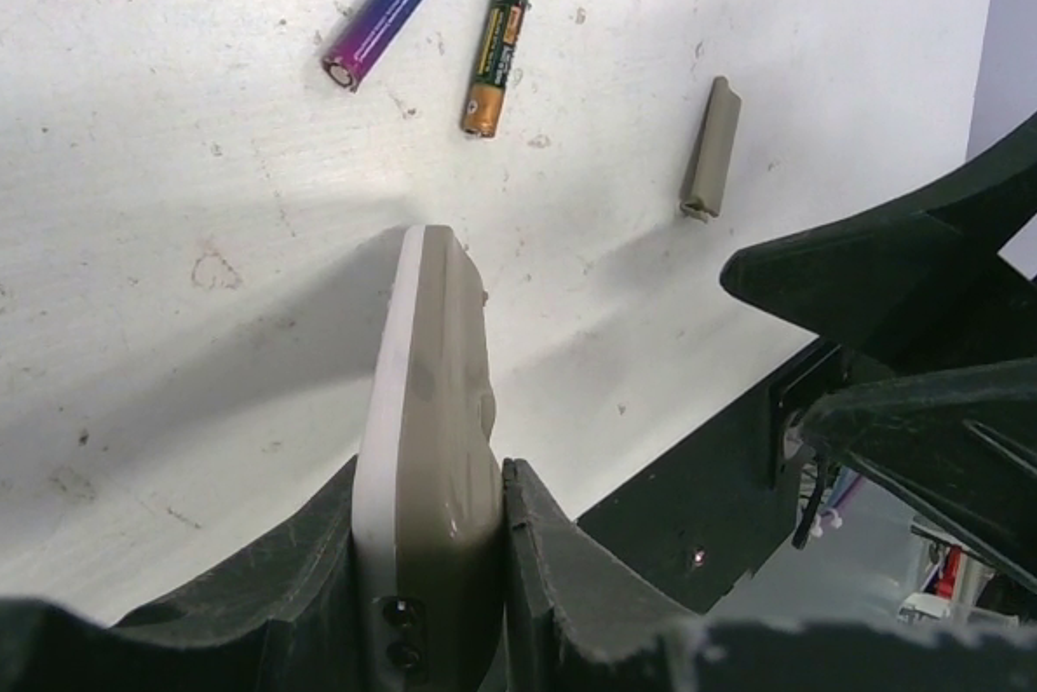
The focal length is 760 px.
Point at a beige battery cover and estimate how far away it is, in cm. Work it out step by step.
Pixel: (710, 147)
Opposite edges: (696, 217), (726, 77)
Apparent size = sqrt((726 - 696)**2 + (217 - 77)**2) = 143 px
Physical size ~ 6.0 cm
Distance from the camera = focal length * physical size / apparent size = 760 * 6.0 / 143 = 31.9 cm
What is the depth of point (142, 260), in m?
0.171
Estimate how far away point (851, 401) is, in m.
0.179
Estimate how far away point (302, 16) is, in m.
0.184
